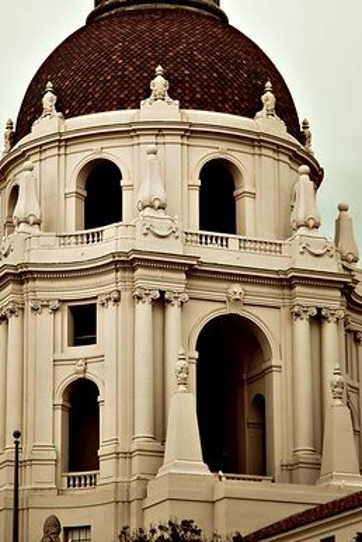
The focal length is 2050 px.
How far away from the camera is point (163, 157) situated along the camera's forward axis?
257 feet

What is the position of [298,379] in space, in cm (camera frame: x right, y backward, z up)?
(432, -7571, -401)

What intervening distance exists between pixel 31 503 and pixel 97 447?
5355 millimetres

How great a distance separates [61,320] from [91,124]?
27.2ft

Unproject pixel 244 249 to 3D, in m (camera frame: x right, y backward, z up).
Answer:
(2.41, -77.48, 0.82)

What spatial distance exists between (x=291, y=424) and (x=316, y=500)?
489 cm

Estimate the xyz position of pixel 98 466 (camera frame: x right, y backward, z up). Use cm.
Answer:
(-304, -7604, -725)

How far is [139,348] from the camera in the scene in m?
73.6

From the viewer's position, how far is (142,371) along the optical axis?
7331 cm

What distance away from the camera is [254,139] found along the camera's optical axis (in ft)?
262

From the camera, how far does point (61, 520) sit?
7286cm

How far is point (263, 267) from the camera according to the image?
3026 inches

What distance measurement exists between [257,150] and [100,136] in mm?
6161

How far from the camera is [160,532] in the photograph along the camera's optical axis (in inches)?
2701

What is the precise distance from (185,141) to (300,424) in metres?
11.9

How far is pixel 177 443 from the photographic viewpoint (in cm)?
7043

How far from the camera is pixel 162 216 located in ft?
248

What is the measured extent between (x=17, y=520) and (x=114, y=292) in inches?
478
